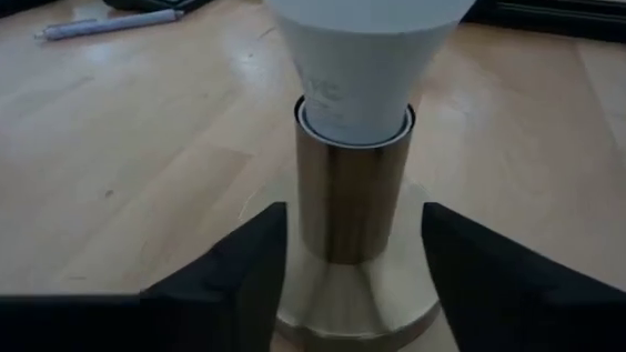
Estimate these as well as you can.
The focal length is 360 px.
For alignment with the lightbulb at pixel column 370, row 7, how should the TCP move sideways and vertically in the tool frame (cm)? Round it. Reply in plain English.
The planar move that aligns the end effector with the lightbulb at pixel column 370, row 7 is 0 centimetres right and 6 centimetres up.
